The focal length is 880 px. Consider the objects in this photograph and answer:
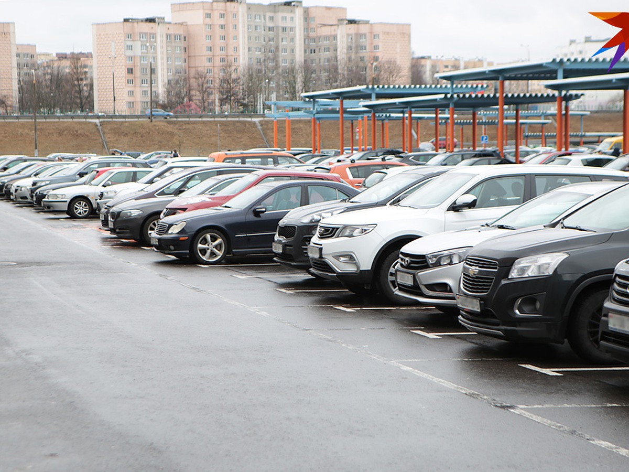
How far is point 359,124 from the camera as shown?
74250mm

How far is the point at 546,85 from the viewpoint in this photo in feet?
110

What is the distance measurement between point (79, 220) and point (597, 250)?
70.4ft

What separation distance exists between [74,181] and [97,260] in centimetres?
1734

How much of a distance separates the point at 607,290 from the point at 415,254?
2638mm

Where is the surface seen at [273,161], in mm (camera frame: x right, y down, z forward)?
(-1375, -2510, 29719)

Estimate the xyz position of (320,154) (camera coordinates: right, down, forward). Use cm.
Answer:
(33, -450, 4847)

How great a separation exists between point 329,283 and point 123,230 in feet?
23.1

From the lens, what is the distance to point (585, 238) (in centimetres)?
799

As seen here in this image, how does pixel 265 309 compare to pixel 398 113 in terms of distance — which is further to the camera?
pixel 398 113

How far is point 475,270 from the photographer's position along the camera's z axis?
27.3 feet

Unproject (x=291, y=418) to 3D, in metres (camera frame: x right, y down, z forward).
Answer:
(-0.15, 1.24, 5.97)

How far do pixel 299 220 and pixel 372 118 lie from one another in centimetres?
4103

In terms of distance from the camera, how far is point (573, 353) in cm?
847

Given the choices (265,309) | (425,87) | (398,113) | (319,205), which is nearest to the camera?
(265,309)

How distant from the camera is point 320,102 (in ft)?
207

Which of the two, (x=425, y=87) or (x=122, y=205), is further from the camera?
(x=425, y=87)

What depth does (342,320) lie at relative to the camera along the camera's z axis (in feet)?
33.4

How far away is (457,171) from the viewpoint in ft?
40.9

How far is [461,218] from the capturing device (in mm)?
11602

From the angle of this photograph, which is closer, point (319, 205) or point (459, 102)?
point (319, 205)

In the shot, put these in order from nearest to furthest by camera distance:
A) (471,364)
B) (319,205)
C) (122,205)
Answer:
(471,364)
(319,205)
(122,205)

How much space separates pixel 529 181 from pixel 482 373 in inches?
201
